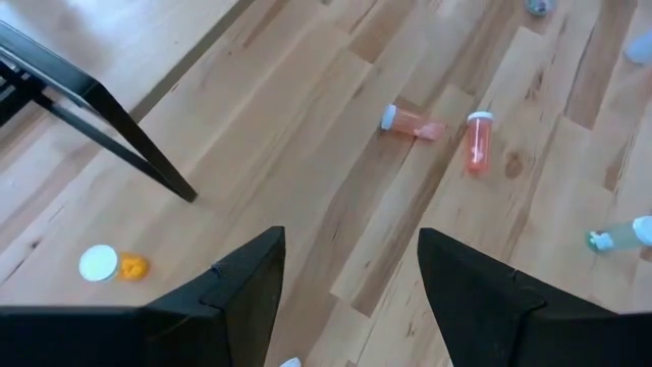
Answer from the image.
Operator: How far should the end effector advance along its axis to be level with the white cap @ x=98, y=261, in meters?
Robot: 0.108
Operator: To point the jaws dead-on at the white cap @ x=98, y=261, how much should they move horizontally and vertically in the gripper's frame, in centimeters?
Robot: 17.8 to the left, 7.8 down
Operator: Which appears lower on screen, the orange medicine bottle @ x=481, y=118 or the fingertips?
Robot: the fingertips
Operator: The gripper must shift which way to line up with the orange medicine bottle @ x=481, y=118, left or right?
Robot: right
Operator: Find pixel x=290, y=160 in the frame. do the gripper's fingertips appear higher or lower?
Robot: lower
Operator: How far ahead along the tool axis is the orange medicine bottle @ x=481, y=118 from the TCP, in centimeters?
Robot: 26.5
